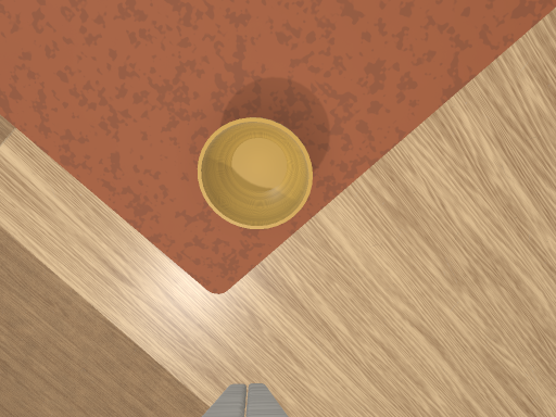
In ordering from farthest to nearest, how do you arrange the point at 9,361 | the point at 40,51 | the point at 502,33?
1. the point at 9,361
2. the point at 40,51
3. the point at 502,33

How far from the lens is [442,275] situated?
1.215 feet

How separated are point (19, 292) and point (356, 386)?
55.17 inches

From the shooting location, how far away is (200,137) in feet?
1.102

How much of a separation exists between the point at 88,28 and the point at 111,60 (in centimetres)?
2.8

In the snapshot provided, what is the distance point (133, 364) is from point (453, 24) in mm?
1551

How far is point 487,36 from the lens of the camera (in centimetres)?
29.3

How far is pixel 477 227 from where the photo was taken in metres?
0.350

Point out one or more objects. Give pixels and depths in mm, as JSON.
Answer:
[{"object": "bowl", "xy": [254, 173], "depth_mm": 340}]

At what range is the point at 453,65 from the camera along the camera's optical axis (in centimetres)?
30.2

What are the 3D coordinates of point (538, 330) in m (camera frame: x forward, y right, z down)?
(0.386, 0.259, 0.122)

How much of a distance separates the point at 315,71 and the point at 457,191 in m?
0.162

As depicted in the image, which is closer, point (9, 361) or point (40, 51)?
point (40, 51)

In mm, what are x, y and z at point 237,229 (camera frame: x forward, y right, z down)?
(366, -38, 20)

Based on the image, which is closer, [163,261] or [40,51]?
[40,51]

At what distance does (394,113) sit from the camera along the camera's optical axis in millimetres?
318

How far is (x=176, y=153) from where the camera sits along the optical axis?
343 millimetres

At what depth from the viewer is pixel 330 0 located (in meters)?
0.291
